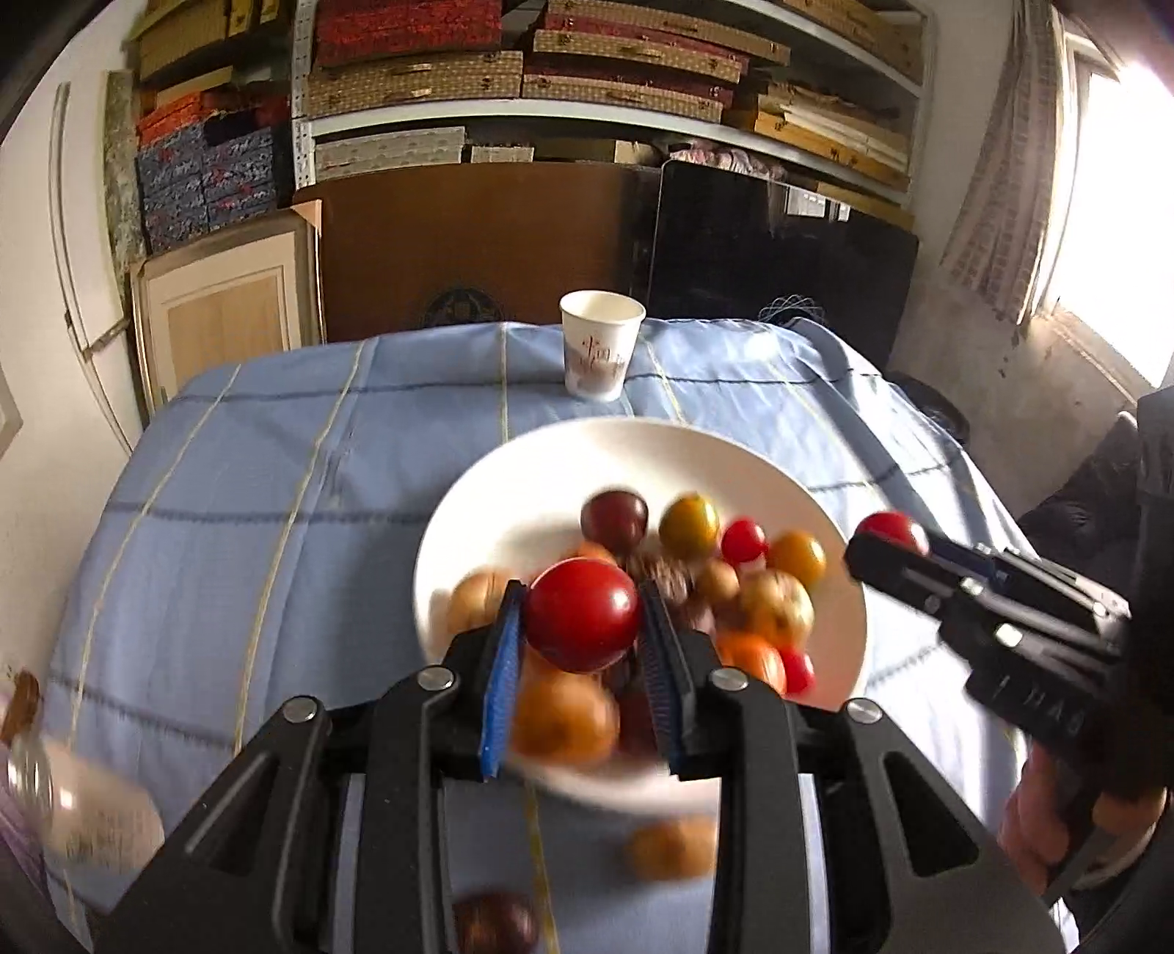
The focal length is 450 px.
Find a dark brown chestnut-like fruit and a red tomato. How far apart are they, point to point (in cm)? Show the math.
Dark brown chestnut-like fruit: at (613, 518), depth ≈ 25.1 cm
Red tomato: at (580, 614), depth ≈ 10.5 cm
Offset in the image plane ≈ 2.2 cm
Depth offset = 25.1 - 10.5 = 14.6 cm
Total distance = √(offset in the image plane² + depth offset²) = √(2.2² + 14.6²) = 14.8 cm
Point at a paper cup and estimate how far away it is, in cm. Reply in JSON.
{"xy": [601, 323], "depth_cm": 34.1}
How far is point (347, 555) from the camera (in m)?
0.257
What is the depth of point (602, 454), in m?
0.317
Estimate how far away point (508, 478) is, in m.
0.282
